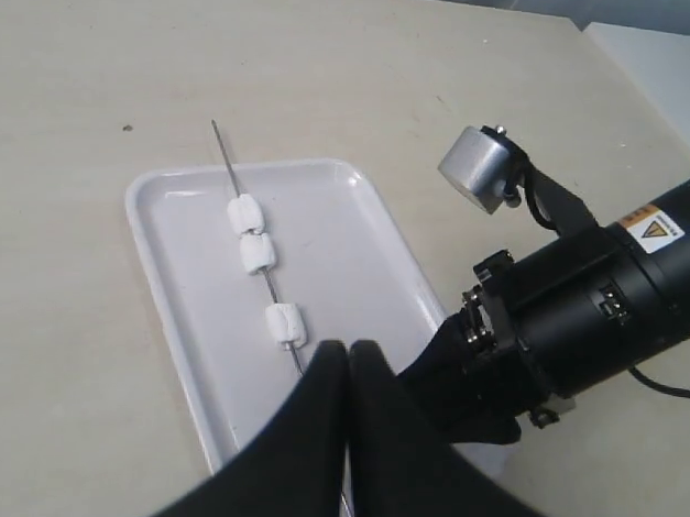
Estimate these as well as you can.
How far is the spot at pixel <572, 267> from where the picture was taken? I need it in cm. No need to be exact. 22
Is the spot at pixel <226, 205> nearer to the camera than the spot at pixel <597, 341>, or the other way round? spot at pixel <597, 341>
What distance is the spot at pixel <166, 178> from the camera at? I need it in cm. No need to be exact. 36
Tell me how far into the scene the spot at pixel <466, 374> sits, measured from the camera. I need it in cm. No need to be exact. 24
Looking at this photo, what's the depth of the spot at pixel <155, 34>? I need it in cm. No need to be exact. 45
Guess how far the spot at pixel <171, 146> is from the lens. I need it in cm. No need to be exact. 39
